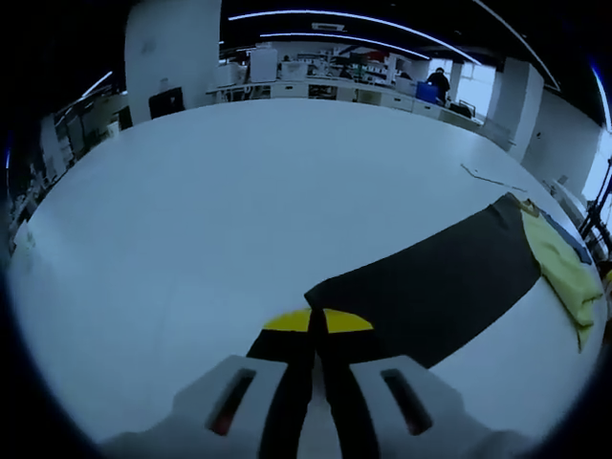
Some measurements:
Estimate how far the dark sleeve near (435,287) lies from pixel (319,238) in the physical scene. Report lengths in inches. Roughly 4.1 in.
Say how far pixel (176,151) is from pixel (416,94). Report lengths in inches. Roughly 106.7 in.
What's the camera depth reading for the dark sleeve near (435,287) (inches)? Roughly 5.3 in.
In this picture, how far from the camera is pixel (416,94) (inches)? Roughly 76.0 in.
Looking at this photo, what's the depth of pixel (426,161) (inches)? Roughly 12.5 in.
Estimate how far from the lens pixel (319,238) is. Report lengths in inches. Roughly 6.6 in.
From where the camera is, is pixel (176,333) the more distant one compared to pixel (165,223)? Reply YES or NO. NO.
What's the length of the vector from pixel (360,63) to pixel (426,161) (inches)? Roughly 227.3 in.
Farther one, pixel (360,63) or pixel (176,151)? Pixel (360,63).
